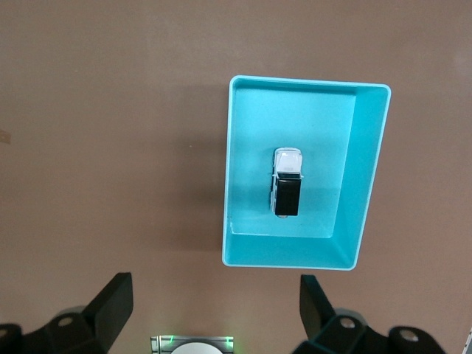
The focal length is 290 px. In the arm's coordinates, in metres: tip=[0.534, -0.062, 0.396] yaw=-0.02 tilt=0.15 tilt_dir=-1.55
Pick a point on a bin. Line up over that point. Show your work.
Bin: at (366, 169)
Going straight down, the gripper lands at: (227, 166)
Error right in the image ≈ 0.231 m
Error up in the image ≈ -0.013 m
Image right, in the arm's axes = (cos(yaw), sin(yaw)) = (cos(-0.02), sin(-0.02)) = (1.000, -0.020)
Image up, in the arm's axes = (-sin(yaw), cos(yaw)) = (0.020, 1.000)
Move = error right × image right + error up × image up = 0.231 × (1.000, -0.020) + (-0.013) × (0.020, 1.000) = (0.231, -0.018) m
Goal = tip + move = (0.534, -0.062) + (0.231, -0.018) = (0.765, -0.080) m
Distance to move = √(0.231² + (-0.018)²) = 0.232 m
Already lined up (within 0.02 m)? 0.232 ≥ 0.02, so no
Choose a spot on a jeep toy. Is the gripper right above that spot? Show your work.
Jeep toy: at (287, 192)
Going straight down, the gripper lands at: (227, 166)
Error right in the image ≈ 0.103 m
Error up in the image ≈ -0.057 m
Image right, in the arm's axes = (cos(yaw), sin(yaw)) = (cos(-0.02), sin(-0.02)) = (1.000, -0.020)
Image up, in the arm's axes = (-sin(yaw), cos(yaw)) = (0.020, 1.000)
Move = error right × image right + error up × image up = 0.103 × (1.000, -0.020) + (-0.057) × (0.020, 1.000) = (0.102, -0.059) m
Goal = tip + move = (0.534, -0.062) + (0.102, -0.059) = (0.636, -0.121) m
Distance to move = √(0.102² + (-0.059)²) = 0.118 m
Lined up (within 0.02 m)? 0.118 ≥ 0.02, so no
